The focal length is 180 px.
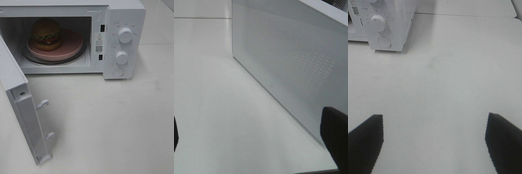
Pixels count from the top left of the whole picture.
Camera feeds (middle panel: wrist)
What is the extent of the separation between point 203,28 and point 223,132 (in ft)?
1.344

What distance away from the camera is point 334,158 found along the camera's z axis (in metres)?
0.113

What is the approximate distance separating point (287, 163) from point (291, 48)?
0.225m

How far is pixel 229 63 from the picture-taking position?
0.527m

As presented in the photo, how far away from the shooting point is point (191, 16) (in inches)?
26.04

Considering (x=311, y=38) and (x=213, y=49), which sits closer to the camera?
(x=311, y=38)

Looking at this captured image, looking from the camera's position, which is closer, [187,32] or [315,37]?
[315,37]

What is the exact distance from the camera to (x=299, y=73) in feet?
1.131

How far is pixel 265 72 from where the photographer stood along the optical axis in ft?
1.433

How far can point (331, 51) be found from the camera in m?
0.270

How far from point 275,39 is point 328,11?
0.119m

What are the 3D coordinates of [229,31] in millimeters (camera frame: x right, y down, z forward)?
(-112, -198, 628)

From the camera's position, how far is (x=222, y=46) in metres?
0.574

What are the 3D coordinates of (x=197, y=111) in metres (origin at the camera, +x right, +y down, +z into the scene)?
(-0.149, 0.057, 0.415)

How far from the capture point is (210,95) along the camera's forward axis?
0.448m

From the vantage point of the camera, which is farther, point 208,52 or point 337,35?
point 208,52

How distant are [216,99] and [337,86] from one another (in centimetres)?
27.9

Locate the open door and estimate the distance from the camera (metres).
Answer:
(298, 61), 0.334 metres
